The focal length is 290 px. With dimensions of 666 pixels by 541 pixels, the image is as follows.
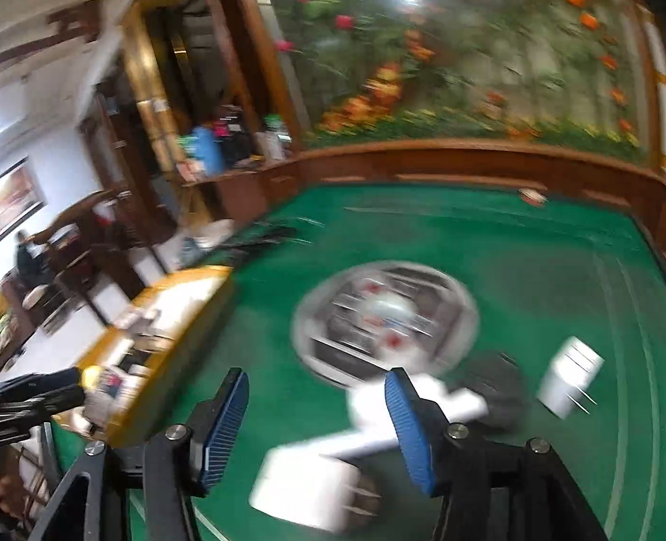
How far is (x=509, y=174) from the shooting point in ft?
3.24

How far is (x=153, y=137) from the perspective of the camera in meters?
1.98

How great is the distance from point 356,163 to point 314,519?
1.42 metres

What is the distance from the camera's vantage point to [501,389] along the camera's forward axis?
0.17 metres

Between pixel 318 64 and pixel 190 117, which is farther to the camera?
pixel 190 117

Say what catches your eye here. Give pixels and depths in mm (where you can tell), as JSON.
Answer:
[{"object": "white plug adapter", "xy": [304, 488], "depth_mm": 135}, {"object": "panel", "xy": [385, 324], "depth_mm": 293}, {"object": "small white block", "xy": [569, 376]}, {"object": "white marker-like stick", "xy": [465, 406], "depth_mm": 158}]

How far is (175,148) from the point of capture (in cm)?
189.4

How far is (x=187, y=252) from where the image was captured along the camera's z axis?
2.10 metres

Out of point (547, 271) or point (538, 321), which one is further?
point (547, 271)

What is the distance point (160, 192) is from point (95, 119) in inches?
67.19

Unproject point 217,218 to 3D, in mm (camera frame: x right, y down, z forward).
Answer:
(-911, -431, 2189)

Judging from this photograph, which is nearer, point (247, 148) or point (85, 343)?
point (247, 148)

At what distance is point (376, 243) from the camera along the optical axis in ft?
1.45

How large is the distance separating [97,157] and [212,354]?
4.96m

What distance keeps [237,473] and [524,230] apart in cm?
47.9

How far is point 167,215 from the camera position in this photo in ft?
11.02

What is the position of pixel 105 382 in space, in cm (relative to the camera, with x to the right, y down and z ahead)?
(-25.6, 12.0, 23.8)

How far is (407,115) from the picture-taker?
1.18m
